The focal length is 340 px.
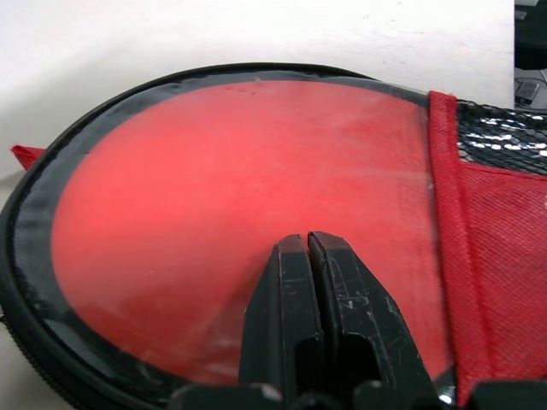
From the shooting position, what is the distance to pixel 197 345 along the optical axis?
9.0cm

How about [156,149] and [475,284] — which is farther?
[156,149]

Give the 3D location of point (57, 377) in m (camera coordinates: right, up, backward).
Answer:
(-0.054, -0.043, -0.083)

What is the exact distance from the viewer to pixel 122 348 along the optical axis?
0.289ft

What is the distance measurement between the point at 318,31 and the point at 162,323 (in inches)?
9.22

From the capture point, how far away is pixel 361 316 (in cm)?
6.3

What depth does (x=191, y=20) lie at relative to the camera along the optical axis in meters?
0.261

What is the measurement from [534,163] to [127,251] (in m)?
0.152

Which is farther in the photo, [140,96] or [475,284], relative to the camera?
[140,96]

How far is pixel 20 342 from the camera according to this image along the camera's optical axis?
91 millimetres

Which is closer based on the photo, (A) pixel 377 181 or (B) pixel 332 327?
(B) pixel 332 327

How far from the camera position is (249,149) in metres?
0.140

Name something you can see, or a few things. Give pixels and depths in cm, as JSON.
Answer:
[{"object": "case", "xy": [214, 213], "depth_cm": 11.8}]

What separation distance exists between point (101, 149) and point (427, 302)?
13.4cm

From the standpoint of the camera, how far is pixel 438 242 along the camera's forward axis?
0.109m

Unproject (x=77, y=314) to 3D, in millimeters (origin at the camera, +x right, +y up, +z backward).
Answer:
(-55, -30, -93)

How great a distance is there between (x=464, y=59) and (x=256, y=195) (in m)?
0.190

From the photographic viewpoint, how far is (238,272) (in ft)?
0.341
